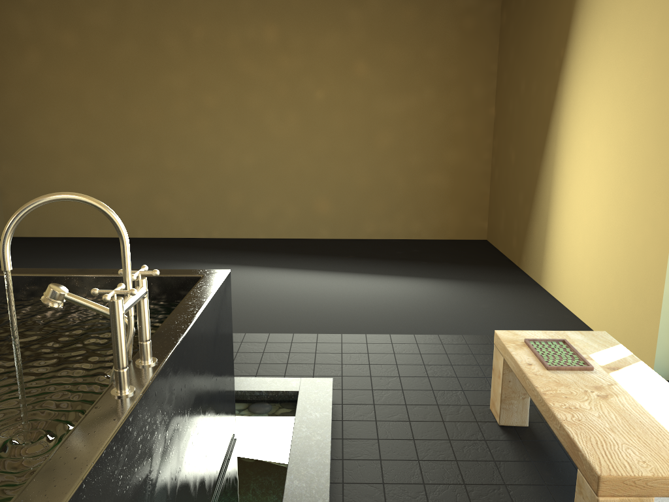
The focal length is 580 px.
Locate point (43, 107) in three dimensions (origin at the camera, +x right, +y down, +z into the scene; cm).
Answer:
(-317, -147, 632)

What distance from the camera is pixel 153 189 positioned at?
6.49m

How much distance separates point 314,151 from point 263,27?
1400mm

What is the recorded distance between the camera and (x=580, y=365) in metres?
2.31

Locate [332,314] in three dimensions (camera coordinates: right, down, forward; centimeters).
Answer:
(-2, 51, 411)

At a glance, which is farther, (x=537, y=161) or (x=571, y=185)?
(x=537, y=161)

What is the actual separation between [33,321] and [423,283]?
3319mm

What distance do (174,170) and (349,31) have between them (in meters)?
2.43

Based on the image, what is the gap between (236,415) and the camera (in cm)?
269

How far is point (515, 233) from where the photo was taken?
18.1 feet

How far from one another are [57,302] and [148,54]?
541 cm

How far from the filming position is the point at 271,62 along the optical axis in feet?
20.3

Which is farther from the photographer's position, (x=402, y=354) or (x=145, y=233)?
(x=145, y=233)

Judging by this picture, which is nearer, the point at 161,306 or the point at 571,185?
the point at 161,306

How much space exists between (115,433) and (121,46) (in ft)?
19.3

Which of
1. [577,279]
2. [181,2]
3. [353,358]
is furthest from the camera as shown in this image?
[181,2]

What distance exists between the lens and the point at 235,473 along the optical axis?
2.25 meters

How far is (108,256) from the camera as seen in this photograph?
5.74 meters

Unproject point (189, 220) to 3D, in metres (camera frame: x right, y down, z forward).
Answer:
(-1.65, -0.24, 6.57)

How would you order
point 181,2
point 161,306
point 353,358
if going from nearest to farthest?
point 161,306, point 353,358, point 181,2

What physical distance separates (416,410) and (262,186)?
416cm

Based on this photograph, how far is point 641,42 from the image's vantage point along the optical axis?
3.23m

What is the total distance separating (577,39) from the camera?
13.5 ft
